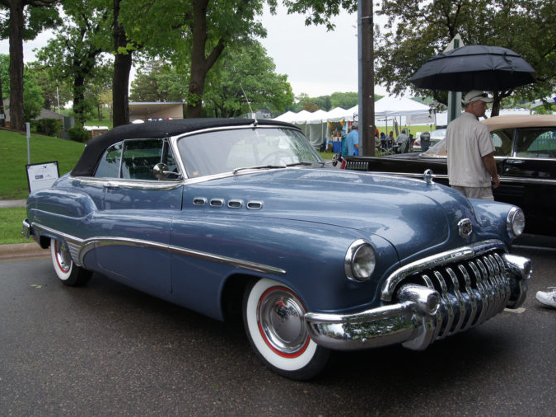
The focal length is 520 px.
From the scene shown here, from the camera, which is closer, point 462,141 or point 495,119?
point 462,141

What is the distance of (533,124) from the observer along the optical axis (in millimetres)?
6178

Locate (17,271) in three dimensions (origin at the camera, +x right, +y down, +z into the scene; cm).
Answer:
(-294, 71, 592)

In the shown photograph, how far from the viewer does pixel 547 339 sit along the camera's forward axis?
3576 millimetres

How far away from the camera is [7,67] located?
251ft

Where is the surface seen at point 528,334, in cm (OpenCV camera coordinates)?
(179, 90, 368)

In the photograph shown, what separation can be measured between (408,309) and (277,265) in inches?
28.6

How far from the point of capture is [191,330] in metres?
3.97

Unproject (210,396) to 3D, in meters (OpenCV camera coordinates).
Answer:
(-0.38, 1.05, 2.91)

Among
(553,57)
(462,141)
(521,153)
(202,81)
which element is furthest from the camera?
(553,57)

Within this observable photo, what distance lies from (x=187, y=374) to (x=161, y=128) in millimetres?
1900

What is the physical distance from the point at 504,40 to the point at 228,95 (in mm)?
43784

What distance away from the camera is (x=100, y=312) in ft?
14.6

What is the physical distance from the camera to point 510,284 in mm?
3314

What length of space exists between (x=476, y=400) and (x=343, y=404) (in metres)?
0.71

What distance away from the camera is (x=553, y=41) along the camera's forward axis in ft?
54.1

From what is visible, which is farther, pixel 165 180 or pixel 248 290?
pixel 165 180

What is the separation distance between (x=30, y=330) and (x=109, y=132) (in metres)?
1.83

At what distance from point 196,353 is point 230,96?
5528cm

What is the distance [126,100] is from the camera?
1794 cm

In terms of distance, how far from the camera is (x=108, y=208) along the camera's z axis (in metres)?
4.46

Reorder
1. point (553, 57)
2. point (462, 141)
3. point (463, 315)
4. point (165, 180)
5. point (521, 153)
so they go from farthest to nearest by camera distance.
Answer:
point (553, 57)
point (521, 153)
point (462, 141)
point (165, 180)
point (463, 315)

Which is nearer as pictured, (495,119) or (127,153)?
(127,153)
